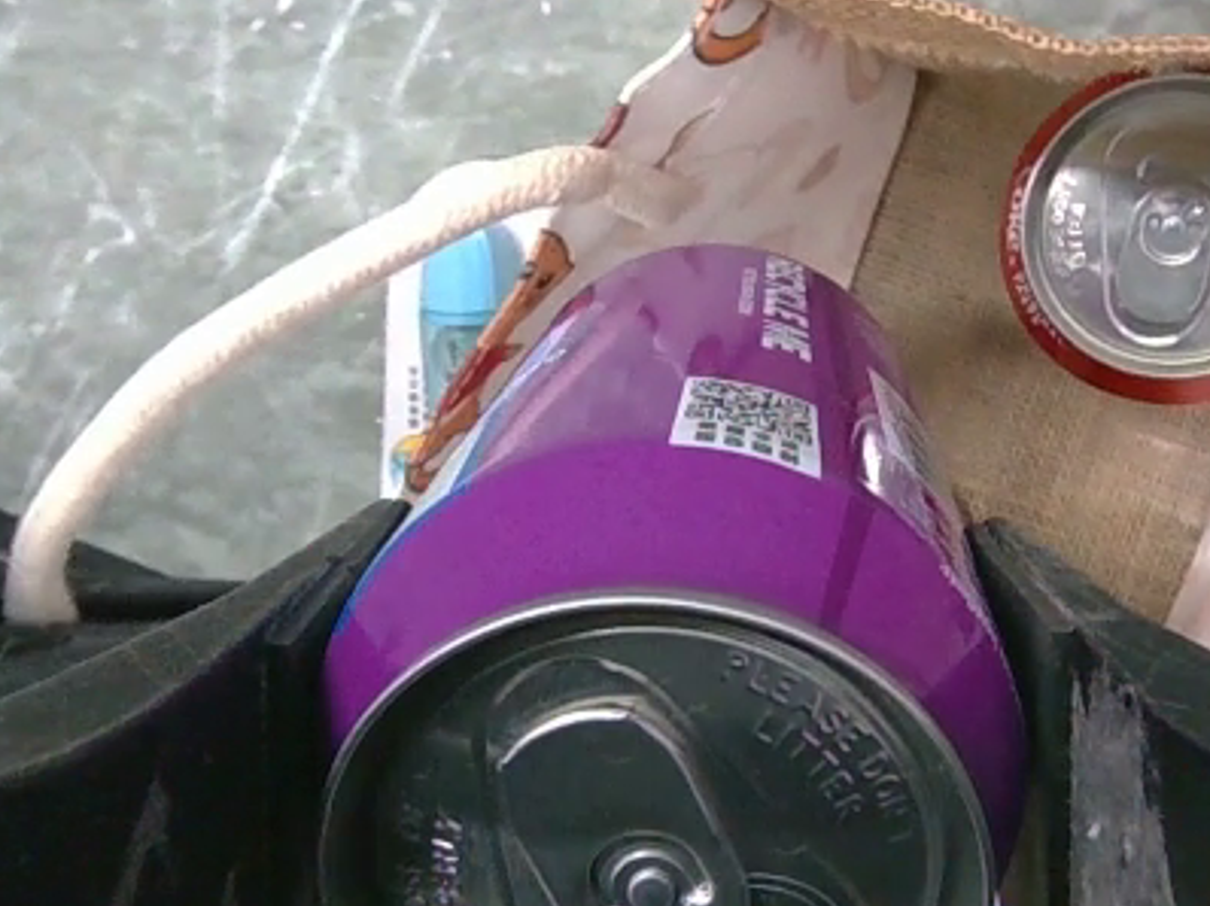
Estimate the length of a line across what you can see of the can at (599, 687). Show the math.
True span ≈ 5.9 cm
Endpoints: (326, 687), (1013, 687)
Span in pixels = 1013 − 326 = 687 px
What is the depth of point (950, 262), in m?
0.338
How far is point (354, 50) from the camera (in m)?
0.397
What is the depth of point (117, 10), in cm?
42.8
